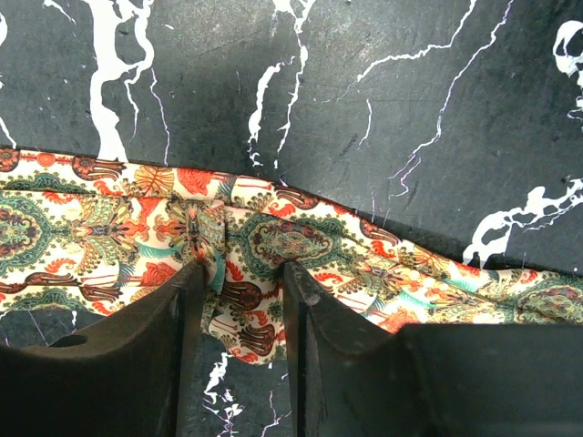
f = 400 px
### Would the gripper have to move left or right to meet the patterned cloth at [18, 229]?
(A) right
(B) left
B

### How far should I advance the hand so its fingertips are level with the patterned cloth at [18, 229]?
0.7 centimetres

